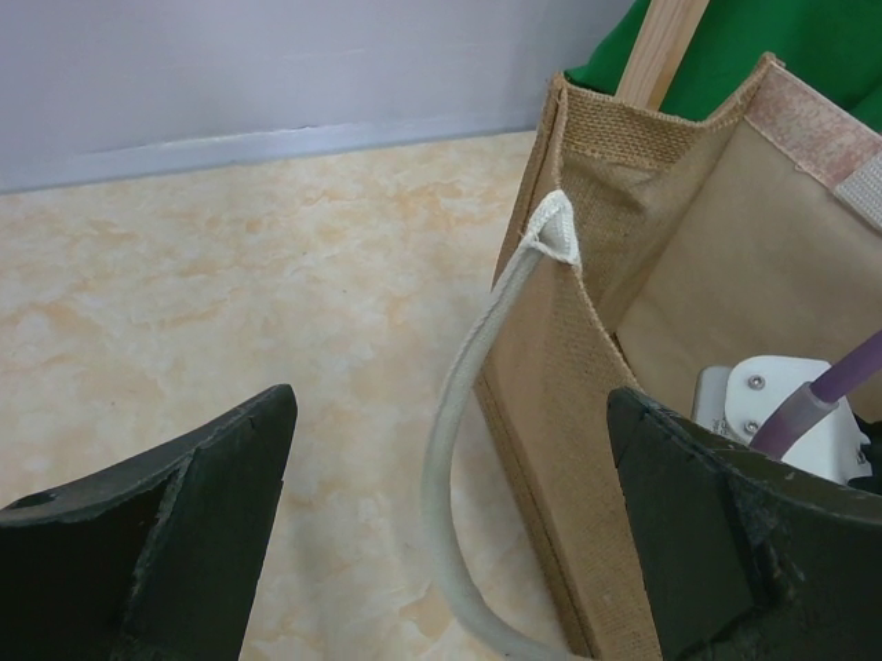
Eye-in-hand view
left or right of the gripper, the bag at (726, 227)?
right
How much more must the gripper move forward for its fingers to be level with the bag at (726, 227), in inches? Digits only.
6.7
